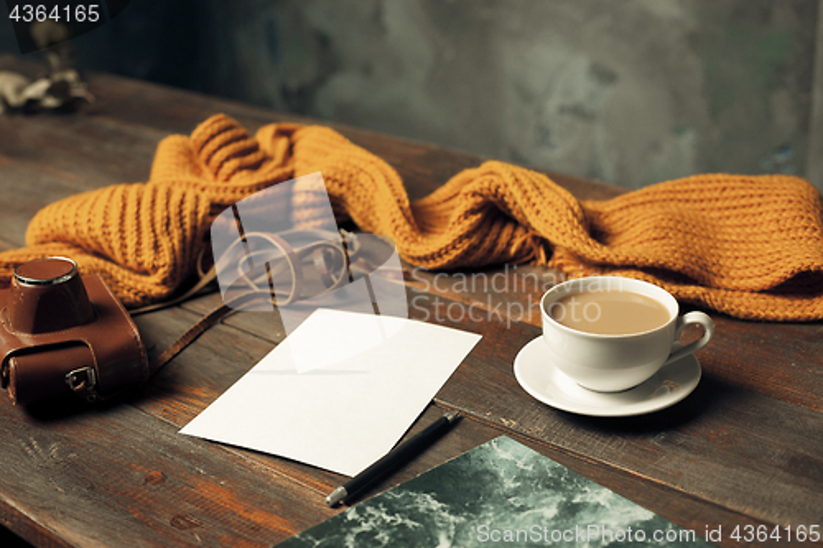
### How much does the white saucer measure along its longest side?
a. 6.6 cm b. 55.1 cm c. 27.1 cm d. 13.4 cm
d

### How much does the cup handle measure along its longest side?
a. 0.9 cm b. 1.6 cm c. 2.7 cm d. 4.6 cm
d

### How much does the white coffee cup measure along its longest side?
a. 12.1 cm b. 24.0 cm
a

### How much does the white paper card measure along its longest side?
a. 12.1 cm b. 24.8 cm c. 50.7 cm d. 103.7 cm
b

